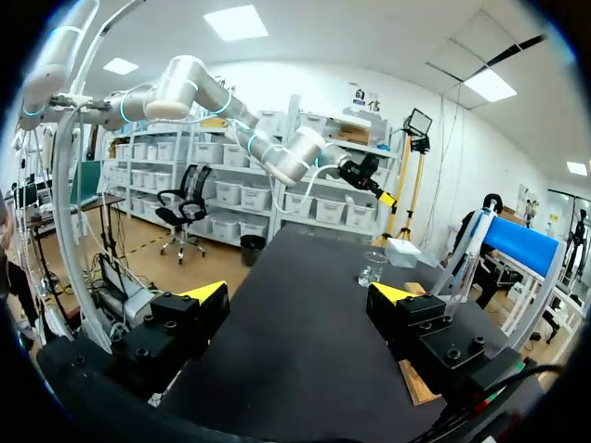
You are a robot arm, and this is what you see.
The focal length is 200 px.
Locate a white tray with one point. (403, 252)
Estimate how far from the lens pixel (240, 259) is. 2.05 m.
Depth check: which is nearer the camera, pixel (210, 63) or pixel (335, 251)? Pixel (335, 251).
Find the black table and give the pixel. (295, 362)
